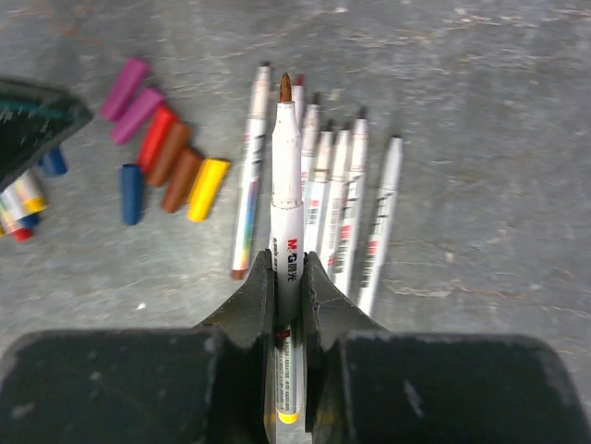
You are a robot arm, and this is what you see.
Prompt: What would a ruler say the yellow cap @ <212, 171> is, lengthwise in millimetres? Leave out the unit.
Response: 41

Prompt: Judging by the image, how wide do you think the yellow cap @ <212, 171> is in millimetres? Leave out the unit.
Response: 15

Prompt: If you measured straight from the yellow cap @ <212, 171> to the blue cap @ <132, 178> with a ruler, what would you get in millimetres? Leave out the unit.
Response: 48

